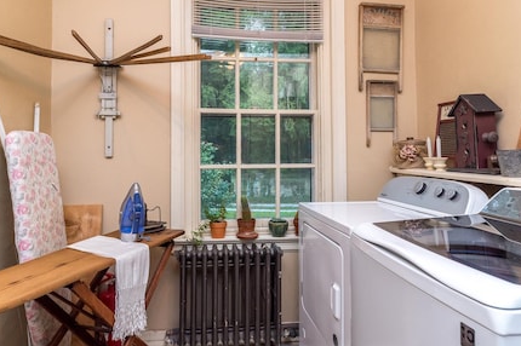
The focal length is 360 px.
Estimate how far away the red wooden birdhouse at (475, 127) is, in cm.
187.0
